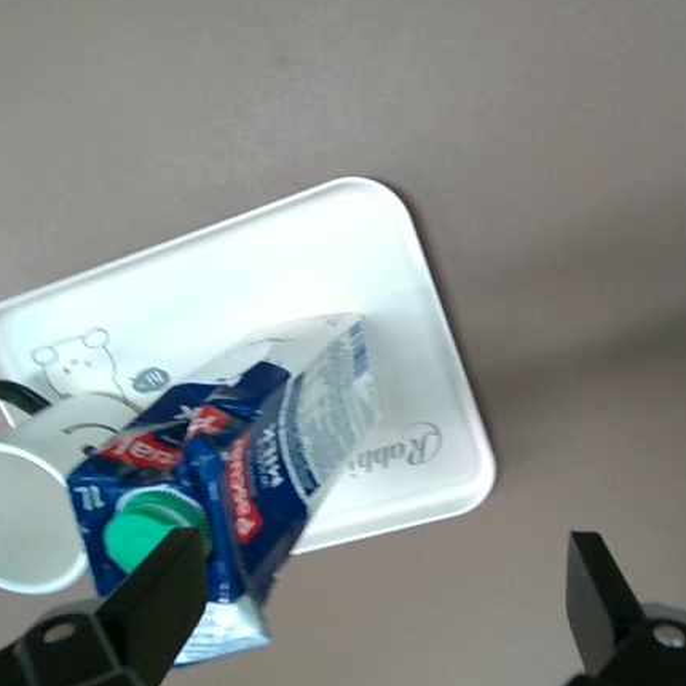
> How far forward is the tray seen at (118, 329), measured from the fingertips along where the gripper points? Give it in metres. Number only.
0.240
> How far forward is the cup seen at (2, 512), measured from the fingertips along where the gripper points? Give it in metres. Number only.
0.202
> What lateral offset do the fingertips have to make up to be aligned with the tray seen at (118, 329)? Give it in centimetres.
19.0 to the left
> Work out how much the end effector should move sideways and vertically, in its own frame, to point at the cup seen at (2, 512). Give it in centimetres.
24.9 to the left, 7.9 down
